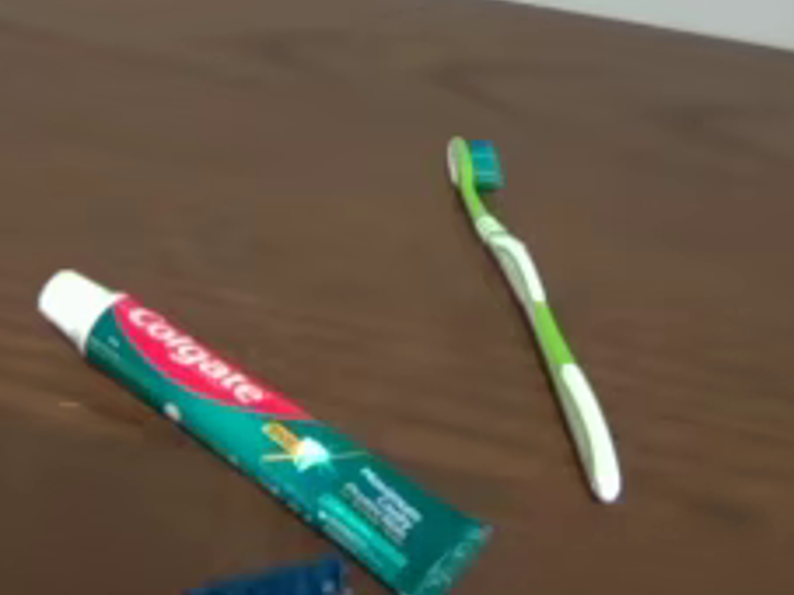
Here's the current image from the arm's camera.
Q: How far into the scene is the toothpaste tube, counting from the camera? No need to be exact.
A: 29 cm
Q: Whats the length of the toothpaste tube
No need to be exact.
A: 15 cm
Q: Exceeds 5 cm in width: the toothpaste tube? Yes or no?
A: no
